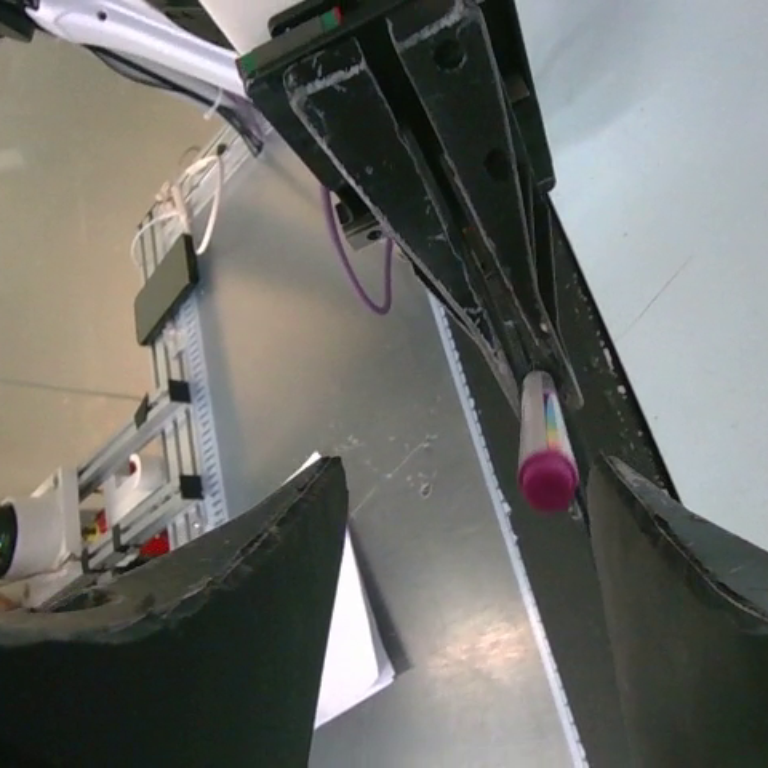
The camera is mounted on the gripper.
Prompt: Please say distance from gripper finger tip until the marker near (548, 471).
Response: Close to 0.033 m.

